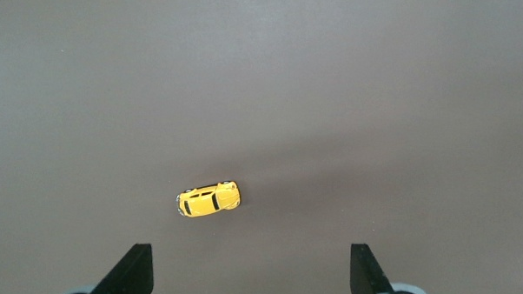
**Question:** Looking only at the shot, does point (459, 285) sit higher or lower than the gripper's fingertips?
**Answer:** In the shot, point (459, 285) appears lower than the gripper's fingertips.

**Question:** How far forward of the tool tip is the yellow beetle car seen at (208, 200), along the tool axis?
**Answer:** 39.9 cm more.

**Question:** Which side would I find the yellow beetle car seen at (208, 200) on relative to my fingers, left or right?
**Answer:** My answer: left.

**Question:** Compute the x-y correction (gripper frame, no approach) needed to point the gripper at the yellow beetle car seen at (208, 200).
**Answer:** It's 10.2 cm to the left and 10.6 cm down in the gripper's frame.

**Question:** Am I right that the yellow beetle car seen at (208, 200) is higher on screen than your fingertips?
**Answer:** Yes.

